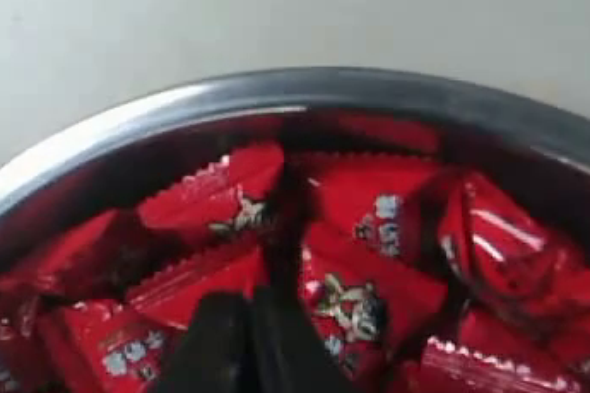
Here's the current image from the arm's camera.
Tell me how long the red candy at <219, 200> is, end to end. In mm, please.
28 mm

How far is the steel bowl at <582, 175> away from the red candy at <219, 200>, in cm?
6.6 cm

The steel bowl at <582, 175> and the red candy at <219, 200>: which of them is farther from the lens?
the red candy

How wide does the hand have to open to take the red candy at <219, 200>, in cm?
1.4 cm

